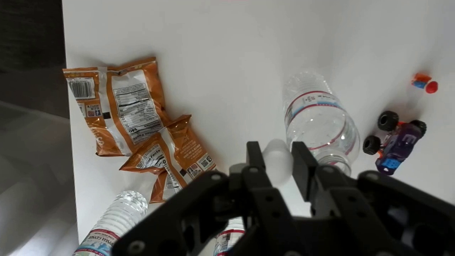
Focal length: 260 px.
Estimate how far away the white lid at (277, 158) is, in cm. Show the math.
True span ≈ 3.1 cm
Edges: (273, 139), (283, 184)
Apparent span = √((283 − 273)² + (184 − 139)²) = 46 px
Distance = focal length × true span ÷ apparent span = 260 × 3.1 ÷ 46 = 17.5 cm
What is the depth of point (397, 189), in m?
0.11
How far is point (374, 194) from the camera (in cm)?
11.5
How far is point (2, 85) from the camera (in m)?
1.32
